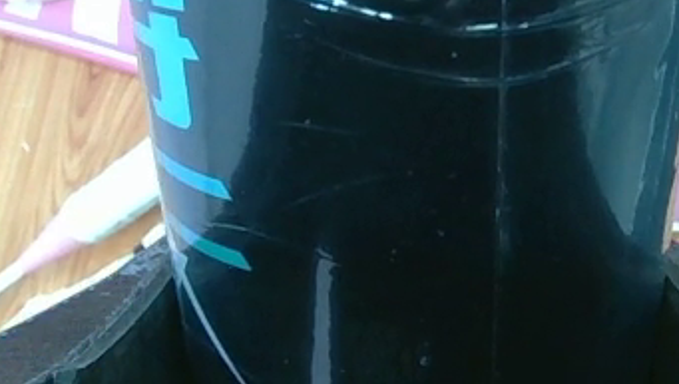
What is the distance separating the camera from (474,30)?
7.5 centimetres

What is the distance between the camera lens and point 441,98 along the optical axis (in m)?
0.08

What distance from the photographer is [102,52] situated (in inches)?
16.94

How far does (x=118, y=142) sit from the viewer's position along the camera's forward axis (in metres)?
0.44

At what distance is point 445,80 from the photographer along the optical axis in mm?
78

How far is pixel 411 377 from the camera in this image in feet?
0.31

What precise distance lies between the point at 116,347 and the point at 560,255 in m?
0.05

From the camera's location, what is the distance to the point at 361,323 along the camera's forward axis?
92mm

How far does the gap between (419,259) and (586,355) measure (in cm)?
2.5

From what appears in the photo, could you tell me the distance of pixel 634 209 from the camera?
92 mm

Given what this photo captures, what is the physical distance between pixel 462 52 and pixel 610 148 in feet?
0.07

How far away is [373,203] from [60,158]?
402 millimetres

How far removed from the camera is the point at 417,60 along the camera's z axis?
77mm

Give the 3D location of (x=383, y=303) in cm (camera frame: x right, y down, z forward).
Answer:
(0.5, 1.1, 9.0)

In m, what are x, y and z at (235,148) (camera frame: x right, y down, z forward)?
(-0.010, -0.005, 0.088)

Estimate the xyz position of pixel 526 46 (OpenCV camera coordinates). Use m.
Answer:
(0.017, -0.013, 0.077)
